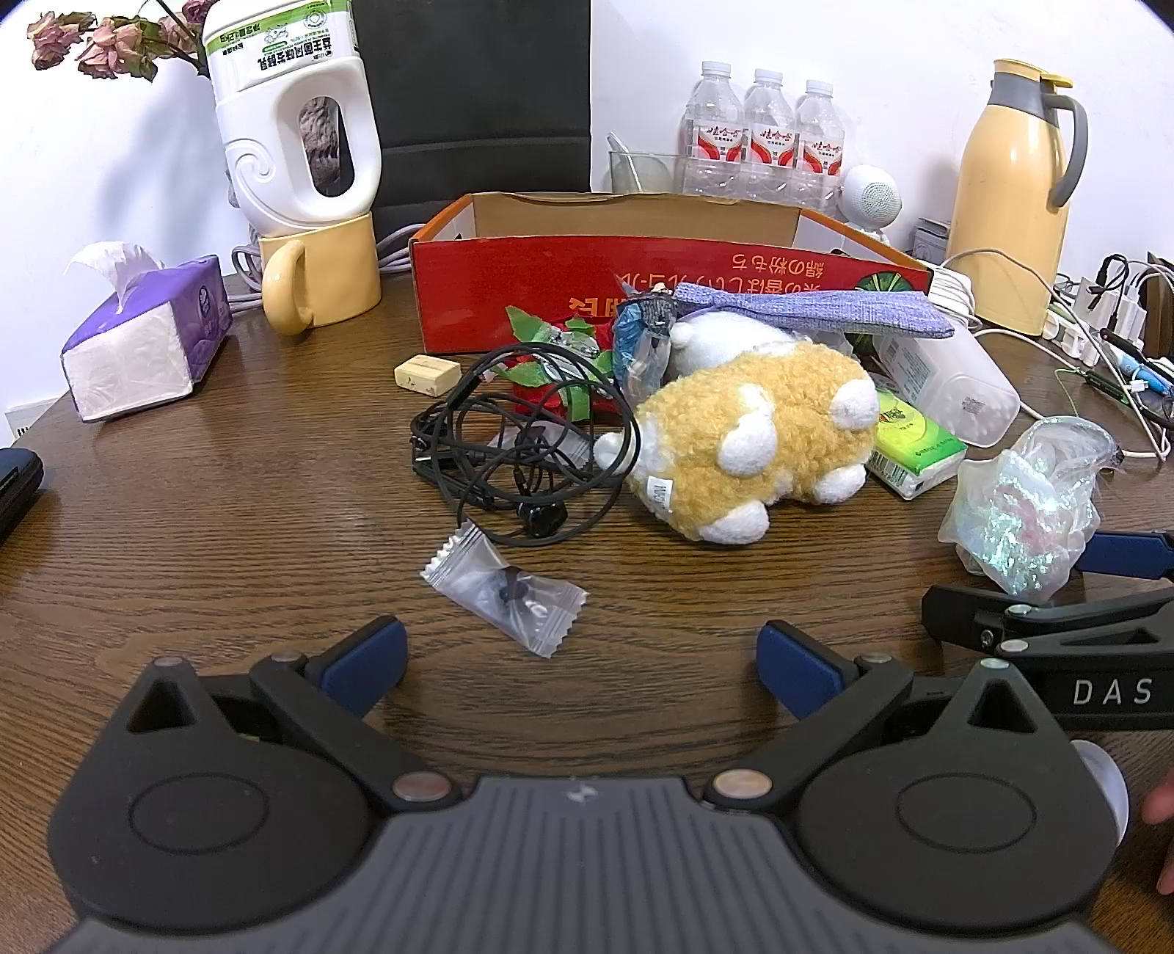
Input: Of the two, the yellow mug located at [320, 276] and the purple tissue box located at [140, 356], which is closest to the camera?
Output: purple tissue box
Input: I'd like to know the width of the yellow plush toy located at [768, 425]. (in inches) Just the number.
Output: 2.0
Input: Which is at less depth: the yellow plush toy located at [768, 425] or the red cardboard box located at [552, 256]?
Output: yellow plush toy
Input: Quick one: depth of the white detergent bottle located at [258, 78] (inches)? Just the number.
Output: 9.5
